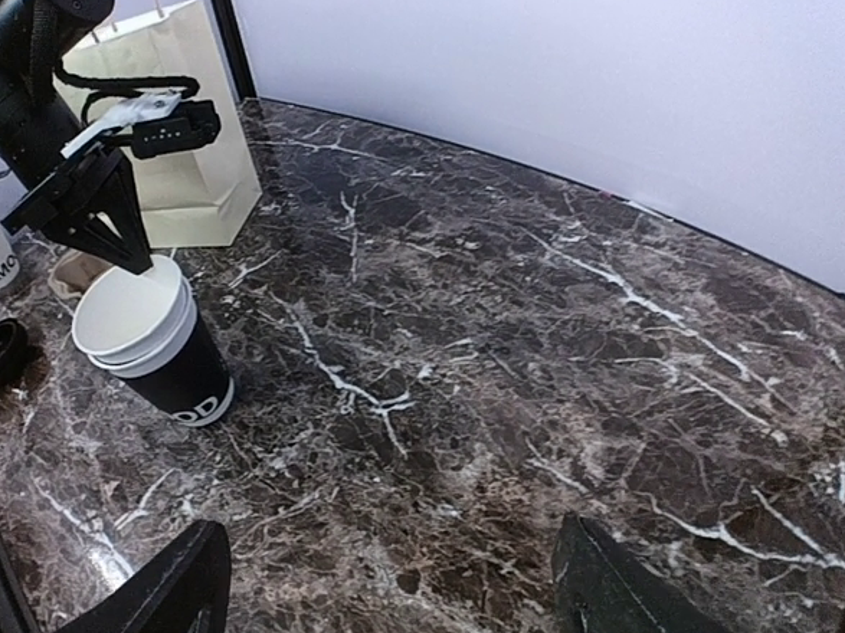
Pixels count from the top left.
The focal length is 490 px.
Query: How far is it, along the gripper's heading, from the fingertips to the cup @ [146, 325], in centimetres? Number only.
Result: 20.5
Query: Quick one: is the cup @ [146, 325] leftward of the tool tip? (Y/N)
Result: Y
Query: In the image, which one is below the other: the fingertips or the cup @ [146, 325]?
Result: the fingertips
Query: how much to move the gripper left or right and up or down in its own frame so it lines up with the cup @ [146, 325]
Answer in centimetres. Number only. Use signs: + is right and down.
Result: [-16.5, 6.1]
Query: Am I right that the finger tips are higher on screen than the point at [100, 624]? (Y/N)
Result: Y
